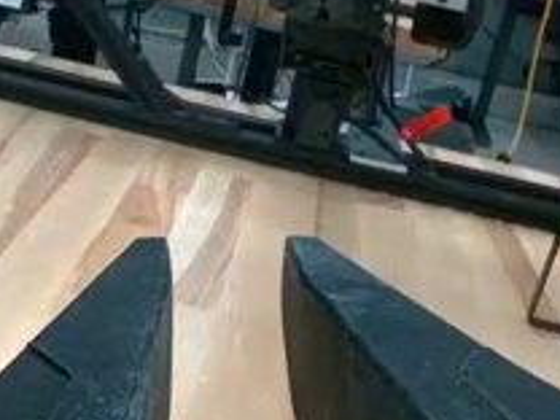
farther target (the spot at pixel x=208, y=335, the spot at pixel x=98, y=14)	the spot at pixel x=98, y=14
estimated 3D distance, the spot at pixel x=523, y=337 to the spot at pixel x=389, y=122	11 inches
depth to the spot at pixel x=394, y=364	3 inches
